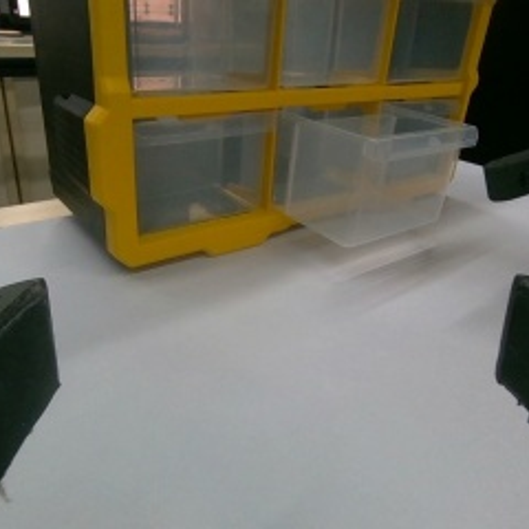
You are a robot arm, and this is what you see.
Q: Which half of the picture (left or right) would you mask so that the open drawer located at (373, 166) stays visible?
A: left
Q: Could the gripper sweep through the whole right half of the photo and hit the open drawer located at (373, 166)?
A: yes
